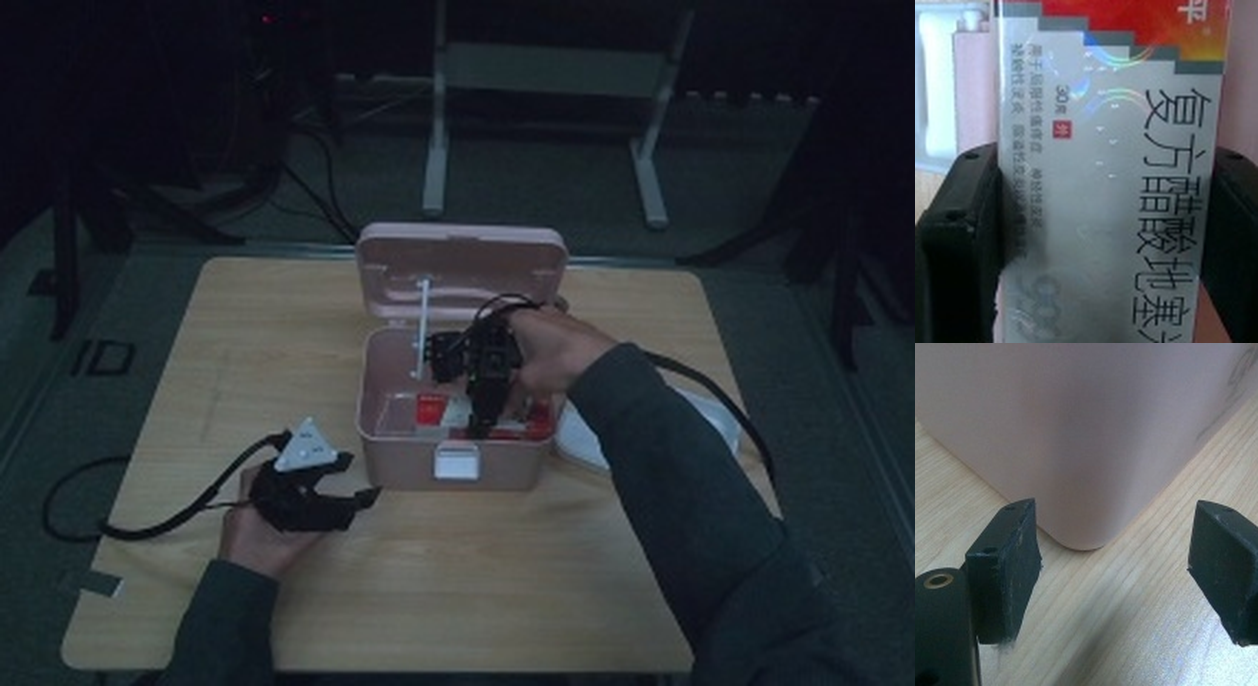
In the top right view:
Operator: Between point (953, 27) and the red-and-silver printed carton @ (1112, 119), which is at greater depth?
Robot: point (953, 27)
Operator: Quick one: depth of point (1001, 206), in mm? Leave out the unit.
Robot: 90
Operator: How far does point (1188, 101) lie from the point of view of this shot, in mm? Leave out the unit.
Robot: 85
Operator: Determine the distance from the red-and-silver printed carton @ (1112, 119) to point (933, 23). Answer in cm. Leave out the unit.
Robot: 16.7
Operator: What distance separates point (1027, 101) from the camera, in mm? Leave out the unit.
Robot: 85
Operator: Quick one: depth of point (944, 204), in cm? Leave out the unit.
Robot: 7.6
